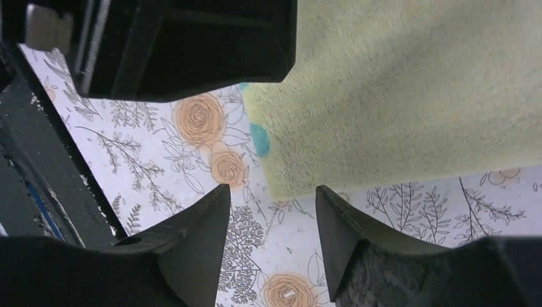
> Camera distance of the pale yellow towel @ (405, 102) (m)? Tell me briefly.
About 0.146 m.
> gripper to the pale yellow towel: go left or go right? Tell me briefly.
It's right for the pale yellow towel.
